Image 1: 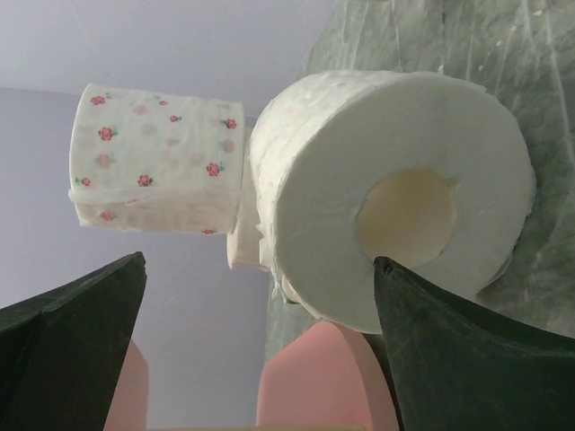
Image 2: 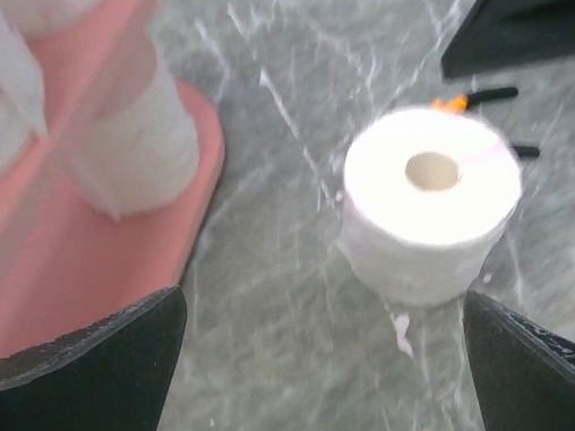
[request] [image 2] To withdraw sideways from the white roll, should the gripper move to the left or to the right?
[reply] left
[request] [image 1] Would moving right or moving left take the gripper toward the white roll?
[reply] left
